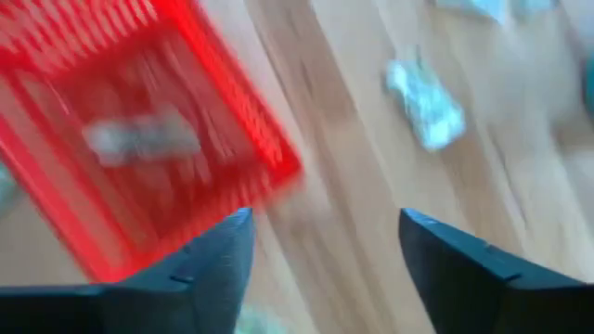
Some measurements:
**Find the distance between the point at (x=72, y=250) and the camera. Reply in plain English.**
The point at (x=72, y=250) sits 5.5 inches from the camera.

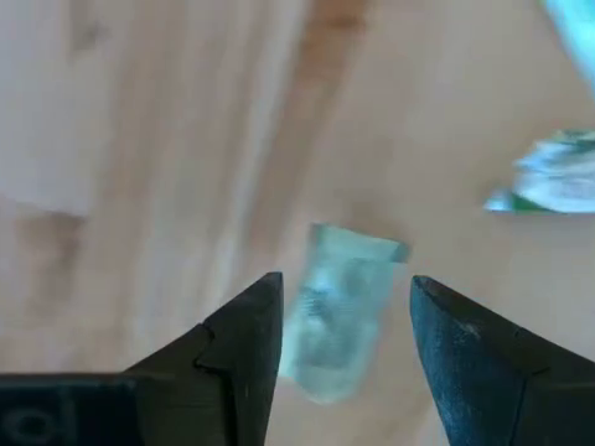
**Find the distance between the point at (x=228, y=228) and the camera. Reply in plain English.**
The point at (x=228, y=228) sits 4.7 inches from the camera.

